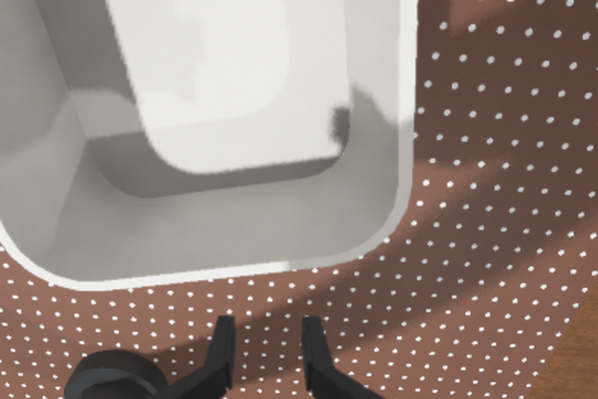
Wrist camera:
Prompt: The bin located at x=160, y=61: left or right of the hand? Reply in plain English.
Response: Horizontally, the bin located at x=160, y=61 is offset from the gripper to the left.

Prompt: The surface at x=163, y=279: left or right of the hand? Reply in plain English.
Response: Horizontally, the surface at x=163, y=279 is offset from the gripper to the left.

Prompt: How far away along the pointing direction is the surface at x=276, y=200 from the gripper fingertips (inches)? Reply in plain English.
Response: For the fingertips to be even with the surface at x=276, y=200, the arm must advance 3.6 inches.

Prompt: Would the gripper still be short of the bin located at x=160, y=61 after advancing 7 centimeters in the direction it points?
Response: yes

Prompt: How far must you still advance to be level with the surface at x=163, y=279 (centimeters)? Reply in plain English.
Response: The surface at x=163, y=279 lies ahead of the gripper tips, along the gripper axis, by 3.4 centimeters.

